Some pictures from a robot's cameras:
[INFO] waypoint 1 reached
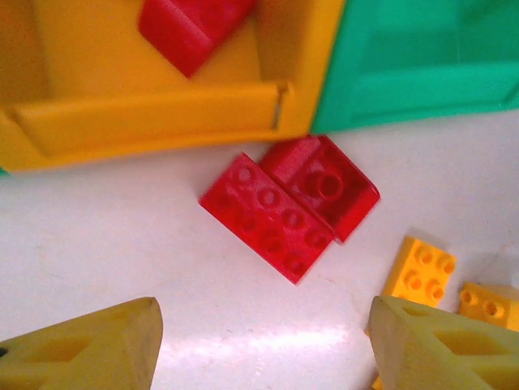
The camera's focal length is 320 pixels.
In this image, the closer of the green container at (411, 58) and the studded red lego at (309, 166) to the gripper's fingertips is the studded red lego.
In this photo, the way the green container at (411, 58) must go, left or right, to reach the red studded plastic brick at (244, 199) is left.
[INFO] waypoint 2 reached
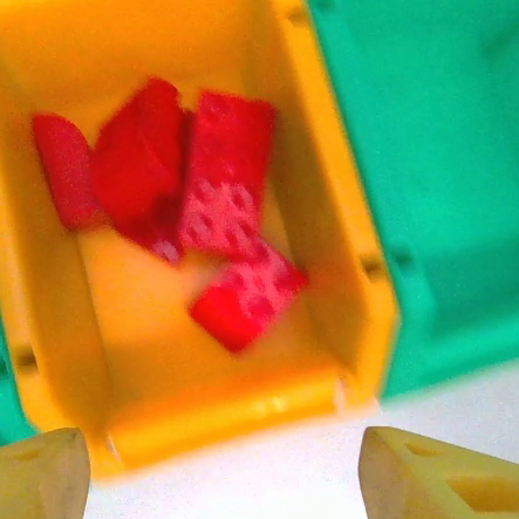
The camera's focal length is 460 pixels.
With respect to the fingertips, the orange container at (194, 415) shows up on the left side of the frame.
